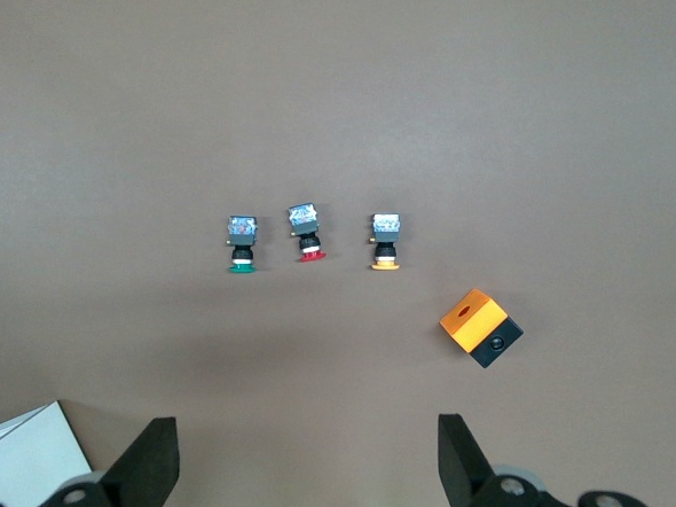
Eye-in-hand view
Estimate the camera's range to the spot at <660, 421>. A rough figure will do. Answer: roughly 667 mm
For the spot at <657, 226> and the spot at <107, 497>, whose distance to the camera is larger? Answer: the spot at <657, 226>
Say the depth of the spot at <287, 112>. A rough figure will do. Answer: roughly 616 mm
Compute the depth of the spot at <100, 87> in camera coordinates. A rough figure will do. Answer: roughly 614 mm
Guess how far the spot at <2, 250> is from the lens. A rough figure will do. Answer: roughly 641 mm
